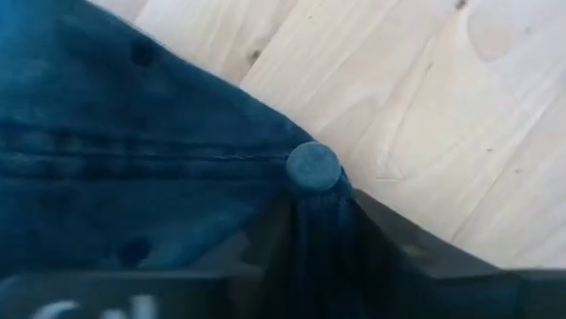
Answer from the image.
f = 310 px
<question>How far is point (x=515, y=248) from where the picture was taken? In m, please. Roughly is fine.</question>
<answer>~0.10 m</answer>
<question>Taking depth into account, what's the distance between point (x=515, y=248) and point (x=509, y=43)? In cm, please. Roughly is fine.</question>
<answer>~7 cm</answer>
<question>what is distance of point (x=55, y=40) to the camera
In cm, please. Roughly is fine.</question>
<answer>~10 cm</answer>
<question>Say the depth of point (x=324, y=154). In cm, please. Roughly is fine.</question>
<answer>~9 cm</answer>
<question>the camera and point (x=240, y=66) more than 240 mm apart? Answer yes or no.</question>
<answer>no</answer>
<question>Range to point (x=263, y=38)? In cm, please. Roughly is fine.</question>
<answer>~10 cm</answer>
